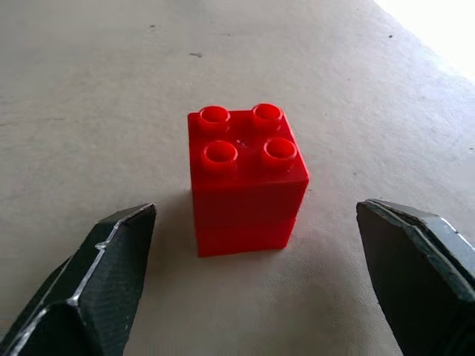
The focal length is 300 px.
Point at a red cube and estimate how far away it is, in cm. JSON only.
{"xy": [245, 177], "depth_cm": 7.8}
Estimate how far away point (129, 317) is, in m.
0.074
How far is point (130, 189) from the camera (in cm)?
11.8
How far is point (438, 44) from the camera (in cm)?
21.7
